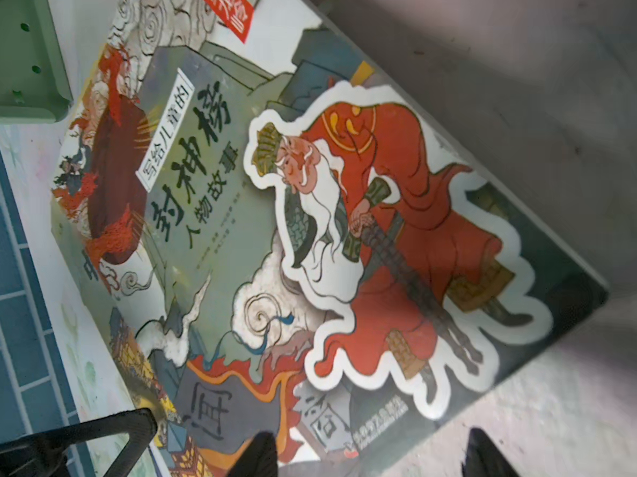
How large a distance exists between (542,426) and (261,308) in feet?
0.35

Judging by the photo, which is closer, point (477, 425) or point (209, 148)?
point (477, 425)

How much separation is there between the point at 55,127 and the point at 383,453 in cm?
40.0

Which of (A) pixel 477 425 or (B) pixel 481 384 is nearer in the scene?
(B) pixel 481 384

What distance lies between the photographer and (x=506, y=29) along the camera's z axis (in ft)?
0.32

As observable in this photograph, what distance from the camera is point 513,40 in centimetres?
9.6

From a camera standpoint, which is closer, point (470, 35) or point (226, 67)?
point (470, 35)

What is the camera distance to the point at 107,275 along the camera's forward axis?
0.711 ft

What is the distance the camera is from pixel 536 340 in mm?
83

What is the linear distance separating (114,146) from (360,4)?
146 millimetres

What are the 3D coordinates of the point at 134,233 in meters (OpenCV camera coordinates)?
(-0.093, -0.002, 0.200)

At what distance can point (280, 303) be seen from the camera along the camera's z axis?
0.14 meters

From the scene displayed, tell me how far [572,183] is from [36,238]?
59.9 centimetres

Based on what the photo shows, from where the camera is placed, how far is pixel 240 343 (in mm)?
159

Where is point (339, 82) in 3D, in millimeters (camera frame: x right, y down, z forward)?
(8, -46, 113)

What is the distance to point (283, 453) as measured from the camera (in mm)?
147

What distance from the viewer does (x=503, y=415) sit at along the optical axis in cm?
11.9

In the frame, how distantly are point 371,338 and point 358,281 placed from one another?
18 mm

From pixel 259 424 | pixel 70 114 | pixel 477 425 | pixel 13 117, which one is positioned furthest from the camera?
pixel 70 114

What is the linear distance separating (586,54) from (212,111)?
13.1cm

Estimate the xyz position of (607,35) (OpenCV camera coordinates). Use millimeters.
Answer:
(71, -47, 81)

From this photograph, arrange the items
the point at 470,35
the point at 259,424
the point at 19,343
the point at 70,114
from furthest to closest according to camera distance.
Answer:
the point at 19,343, the point at 70,114, the point at 259,424, the point at 470,35

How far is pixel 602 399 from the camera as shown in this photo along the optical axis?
96 millimetres
